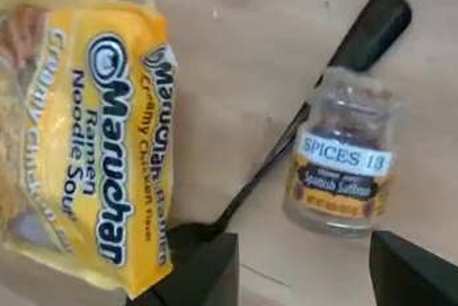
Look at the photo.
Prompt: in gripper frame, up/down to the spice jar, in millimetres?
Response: Up: 7 mm.

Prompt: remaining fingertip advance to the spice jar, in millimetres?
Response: About 49 mm.

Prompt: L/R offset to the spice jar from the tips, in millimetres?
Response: Right: 13 mm.

